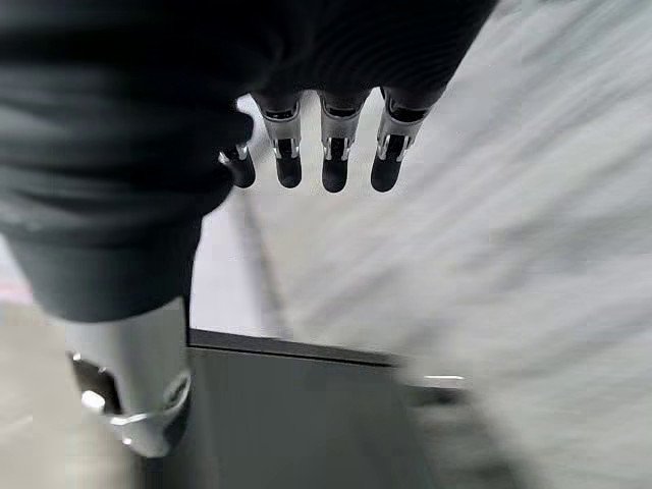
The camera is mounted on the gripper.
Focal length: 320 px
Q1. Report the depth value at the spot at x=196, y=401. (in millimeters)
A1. 249 mm

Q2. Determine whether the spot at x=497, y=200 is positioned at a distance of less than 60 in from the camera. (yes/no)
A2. Yes

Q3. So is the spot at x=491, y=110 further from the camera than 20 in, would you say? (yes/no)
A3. Yes

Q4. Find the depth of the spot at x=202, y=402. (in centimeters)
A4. 25.1 cm

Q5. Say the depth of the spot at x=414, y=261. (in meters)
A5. 0.785 m

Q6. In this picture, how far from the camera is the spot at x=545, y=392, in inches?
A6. 21.2 in

